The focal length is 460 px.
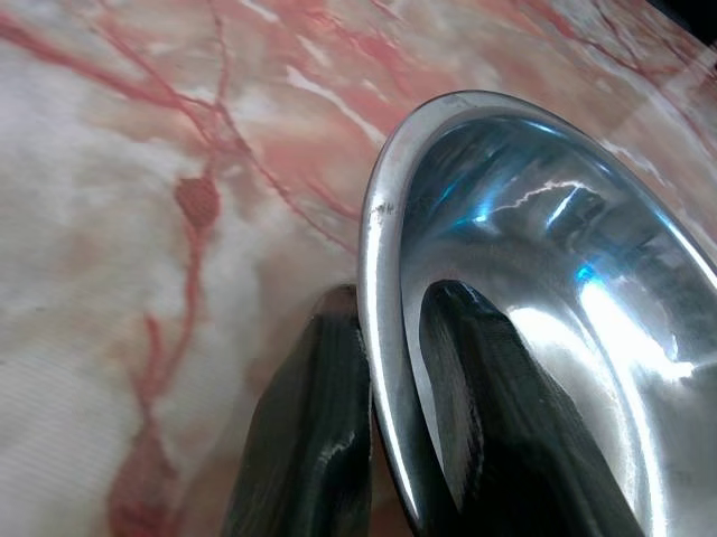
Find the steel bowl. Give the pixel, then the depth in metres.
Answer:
(538, 291), 0.167 metres

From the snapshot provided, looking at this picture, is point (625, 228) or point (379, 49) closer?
point (625, 228)

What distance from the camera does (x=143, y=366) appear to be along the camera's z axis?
0.363ft

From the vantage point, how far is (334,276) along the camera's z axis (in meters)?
0.150

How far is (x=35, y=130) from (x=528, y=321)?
16.8 centimetres

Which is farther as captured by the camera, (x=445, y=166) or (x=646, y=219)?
(x=646, y=219)

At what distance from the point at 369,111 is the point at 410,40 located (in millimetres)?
88

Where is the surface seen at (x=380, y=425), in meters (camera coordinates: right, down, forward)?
(0.002, 0.023, 0.067)

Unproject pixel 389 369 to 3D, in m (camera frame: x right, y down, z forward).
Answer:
(0.004, 0.015, 0.070)

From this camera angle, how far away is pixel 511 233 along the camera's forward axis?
0.164 m

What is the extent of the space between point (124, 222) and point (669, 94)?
0.522 m

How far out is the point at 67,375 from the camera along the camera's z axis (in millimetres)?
102

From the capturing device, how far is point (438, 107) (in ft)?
0.380

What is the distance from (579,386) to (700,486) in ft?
0.146

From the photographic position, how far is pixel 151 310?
0.119 metres

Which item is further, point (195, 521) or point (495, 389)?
point (195, 521)

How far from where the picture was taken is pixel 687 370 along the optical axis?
16.3 centimetres

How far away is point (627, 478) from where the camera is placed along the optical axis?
0.149 metres
